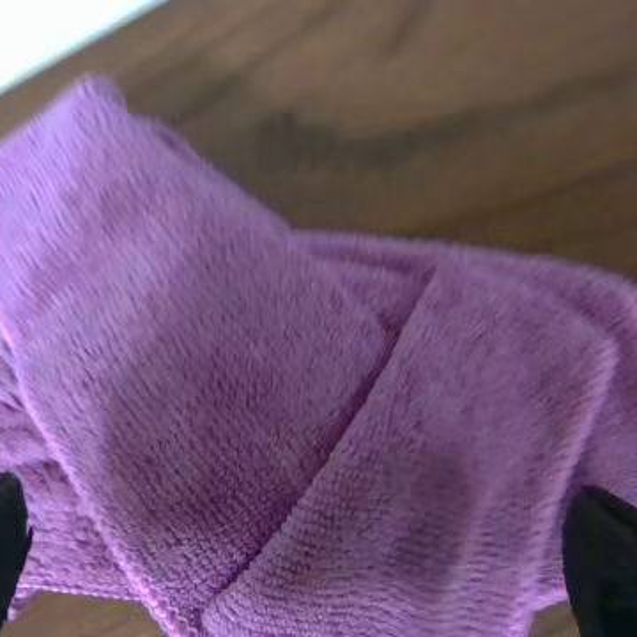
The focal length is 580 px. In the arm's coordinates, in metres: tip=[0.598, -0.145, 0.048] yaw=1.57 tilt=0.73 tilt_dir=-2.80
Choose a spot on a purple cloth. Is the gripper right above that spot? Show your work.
Purple cloth: pixel (299, 416)
Spot straight below the gripper: (321, 516)
Offset right in the picture ≈ -0.005 m
Offset up in the picture ≈ 0.019 m
Picture right, in the arm's axes = (cos(yaw), sin(yaw)) = (cos(1.57), sin(1.57)) = (0.001, 1.000)
Picture up, in the arm's axes = (-sin(yaw), cos(yaw)) = (-1.000, 0.001)
Move = offset right × picture right + offset up × picture up = -0.005 × (0.001, 1.000) + 0.019 × (-1.000, 0.001) = (-0.019, -0.005) m
Goal = tip + move = (0.598, -0.145) + (-0.019, -0.005) = (0.579, -0.150) m
Length of the move = √((-0.019)² + (-0.005)²) = 0.01965 m
Lined up (within 0.02 m)? 0.01965 < 0.02, so yes
